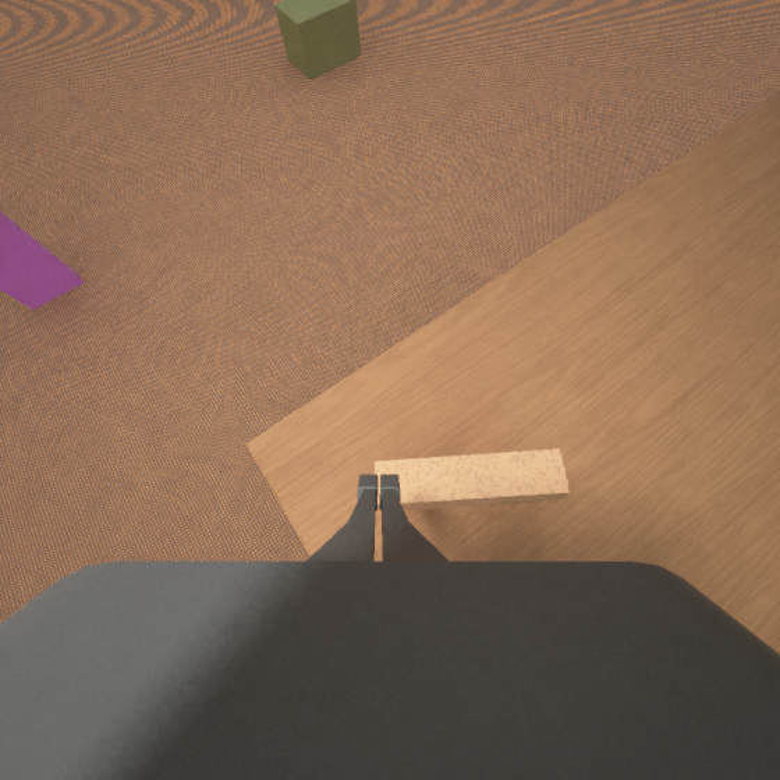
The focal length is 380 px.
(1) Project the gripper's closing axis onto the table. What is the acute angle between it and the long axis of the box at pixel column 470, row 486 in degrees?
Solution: 3°.
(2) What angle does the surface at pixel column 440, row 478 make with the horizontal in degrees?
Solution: 0°.
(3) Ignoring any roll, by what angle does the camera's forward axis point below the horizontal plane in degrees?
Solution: 68°.
